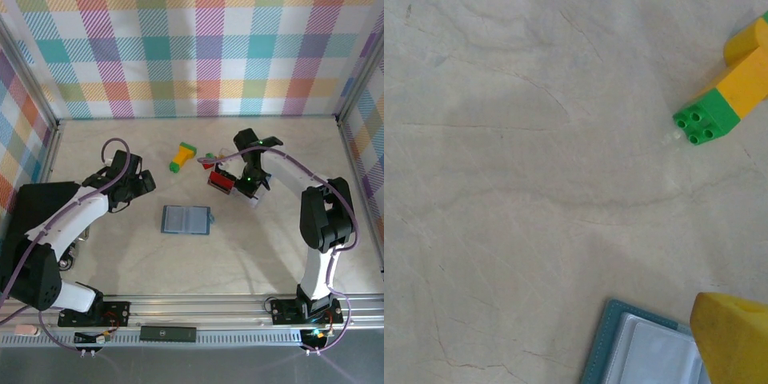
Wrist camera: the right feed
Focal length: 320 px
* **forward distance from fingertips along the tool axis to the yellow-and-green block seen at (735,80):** 17.8 cm.
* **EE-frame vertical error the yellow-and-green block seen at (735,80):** Up: 4.6 cm.
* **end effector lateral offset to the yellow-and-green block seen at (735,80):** Right: 15.3 cm.
